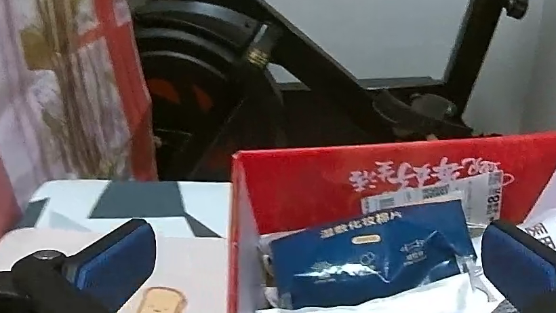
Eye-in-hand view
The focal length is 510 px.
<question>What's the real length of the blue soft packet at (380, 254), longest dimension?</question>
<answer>0.135 m</answer>
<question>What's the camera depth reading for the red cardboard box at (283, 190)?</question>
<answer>0.415 m</answer>
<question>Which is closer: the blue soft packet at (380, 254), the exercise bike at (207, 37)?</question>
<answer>the blue soft packet</answer>
